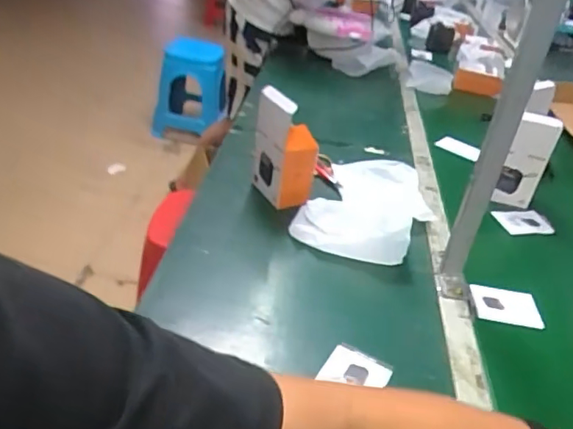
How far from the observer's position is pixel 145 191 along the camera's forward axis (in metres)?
2.107

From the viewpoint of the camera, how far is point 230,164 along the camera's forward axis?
1.014 meters

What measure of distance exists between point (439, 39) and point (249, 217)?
1253mm

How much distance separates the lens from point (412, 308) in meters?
0.712

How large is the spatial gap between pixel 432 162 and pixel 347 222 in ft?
1.173

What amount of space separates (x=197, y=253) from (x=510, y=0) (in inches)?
73.18

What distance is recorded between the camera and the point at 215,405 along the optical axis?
29.8 cm

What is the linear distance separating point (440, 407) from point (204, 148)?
1.568m

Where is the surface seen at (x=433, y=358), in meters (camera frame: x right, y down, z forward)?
(0.181, 0.177, 0.656)

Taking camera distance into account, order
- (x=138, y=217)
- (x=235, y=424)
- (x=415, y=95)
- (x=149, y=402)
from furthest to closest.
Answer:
(x=138, y=217)
(x=415, y=95)
(x=235, y=424)
(x=149, y=402)

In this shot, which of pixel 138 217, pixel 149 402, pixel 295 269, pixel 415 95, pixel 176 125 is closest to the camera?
pixel 149 402

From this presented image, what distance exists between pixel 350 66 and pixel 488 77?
0.379 m

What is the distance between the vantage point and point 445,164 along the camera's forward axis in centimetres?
107.2

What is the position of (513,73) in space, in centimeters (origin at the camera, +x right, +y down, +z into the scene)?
(28.4, -17.8, 66.9)

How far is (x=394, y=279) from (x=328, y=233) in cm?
12.2

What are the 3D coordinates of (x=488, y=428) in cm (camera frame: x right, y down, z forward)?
(15.1, 16.0, 39.8)

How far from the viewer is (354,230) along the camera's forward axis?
31.24 inches

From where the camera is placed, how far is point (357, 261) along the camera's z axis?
0.775 meters

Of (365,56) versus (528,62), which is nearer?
(528,62)

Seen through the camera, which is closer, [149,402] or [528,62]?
[149,402]

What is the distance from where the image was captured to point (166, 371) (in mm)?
281

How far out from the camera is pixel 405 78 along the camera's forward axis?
144.3cm

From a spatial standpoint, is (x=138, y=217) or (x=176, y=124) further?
(x=176, y=124)
